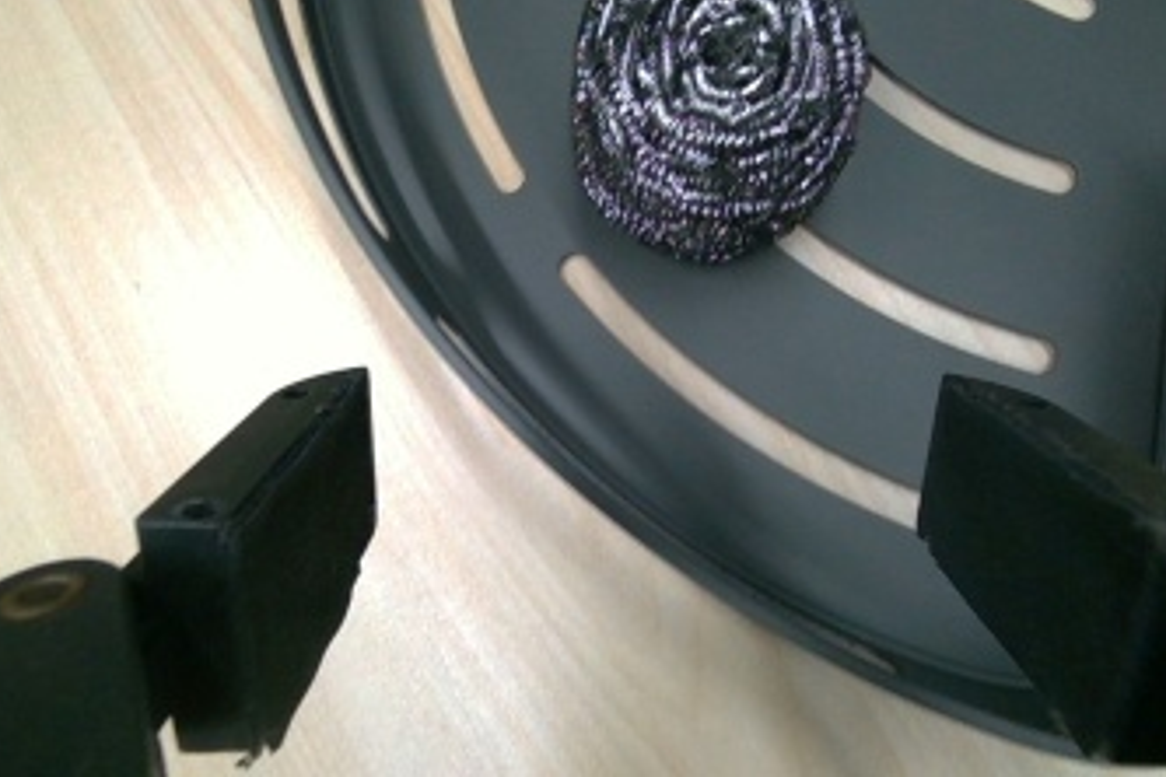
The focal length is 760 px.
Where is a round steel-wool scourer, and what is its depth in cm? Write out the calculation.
Position in the image: (716, 92)
Edge pixels: (572, 101), (863, 101)
Size in pixels = 863 − 572 = 291 px
Actual size ≈ 5.5 cm
Depth = focal length × actual size ÷ size in pixels = 760 × 5.5 ÷ 291 = 14.4 cm
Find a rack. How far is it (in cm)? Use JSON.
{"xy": [950, 232], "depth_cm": 17.0}
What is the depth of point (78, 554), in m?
0.186
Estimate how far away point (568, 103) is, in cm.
18.4
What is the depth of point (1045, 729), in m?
0.139
